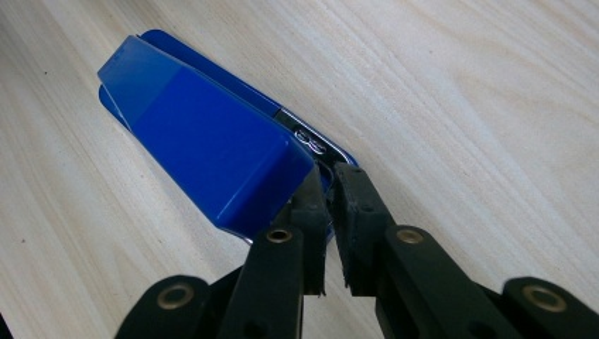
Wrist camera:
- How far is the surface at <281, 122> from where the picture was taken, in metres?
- 0.134m
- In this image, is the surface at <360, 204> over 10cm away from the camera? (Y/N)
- N
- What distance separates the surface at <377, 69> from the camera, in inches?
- 5.7in
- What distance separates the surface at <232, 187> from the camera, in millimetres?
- 80mm
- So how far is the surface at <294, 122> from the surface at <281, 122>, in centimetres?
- 0.6cm
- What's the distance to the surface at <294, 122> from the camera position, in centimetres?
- 13.3cm
